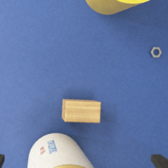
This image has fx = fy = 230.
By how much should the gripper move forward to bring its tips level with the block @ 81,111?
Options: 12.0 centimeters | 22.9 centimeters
12.0 centimeters
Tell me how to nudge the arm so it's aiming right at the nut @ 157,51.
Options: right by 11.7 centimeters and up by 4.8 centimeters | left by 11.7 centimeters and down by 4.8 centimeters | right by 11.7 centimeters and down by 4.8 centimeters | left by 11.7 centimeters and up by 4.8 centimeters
right by 11.7 centimeters and up by 4.8 centimeters
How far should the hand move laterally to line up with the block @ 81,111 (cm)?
right by 1.3 centimeters
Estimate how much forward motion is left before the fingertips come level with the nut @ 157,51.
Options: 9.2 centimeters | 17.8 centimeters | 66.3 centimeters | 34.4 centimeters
17.8 centimeters
